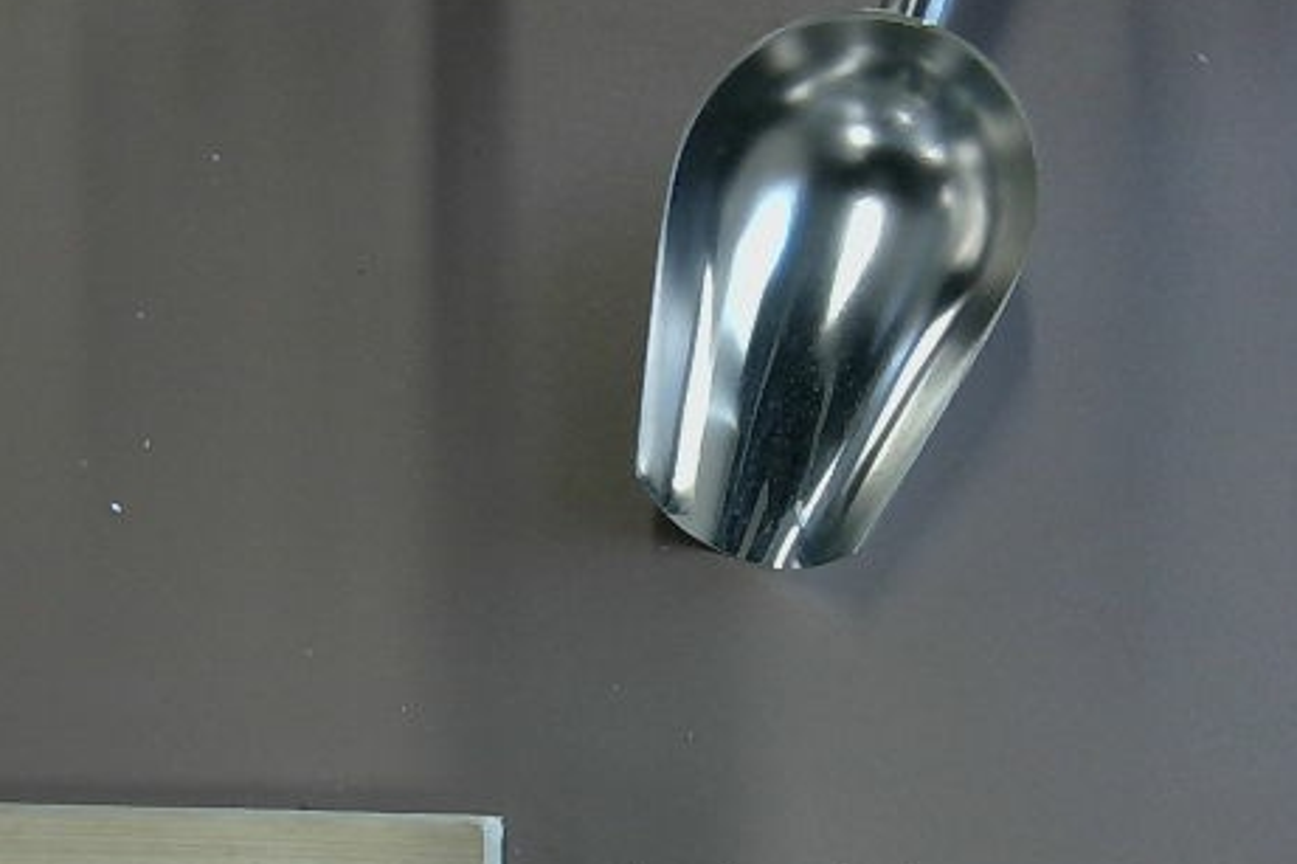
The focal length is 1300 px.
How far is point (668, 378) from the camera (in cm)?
36.6
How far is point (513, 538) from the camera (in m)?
0.40
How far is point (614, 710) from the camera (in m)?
0.39
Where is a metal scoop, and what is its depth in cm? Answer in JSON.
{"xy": [851, 192], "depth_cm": 35.8}
